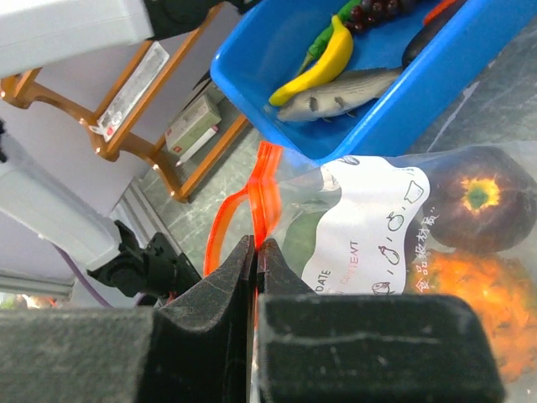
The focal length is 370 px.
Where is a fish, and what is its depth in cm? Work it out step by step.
Pixel: (330, 100)
Edges: (334, 80), (349, 114)
Apparent size = √((349 − 334)² + (114 − 80)²) = 37 px
Real size ≈ 5.3 cm
Depth = focal length × real size ÷ apparent size = 370 × 5.3 ÷ 37 = 53.0 cm
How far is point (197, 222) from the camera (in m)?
0.63
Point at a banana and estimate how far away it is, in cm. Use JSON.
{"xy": [332, 62], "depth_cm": 51.8}
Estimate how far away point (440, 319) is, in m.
0.03
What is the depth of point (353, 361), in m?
0.03
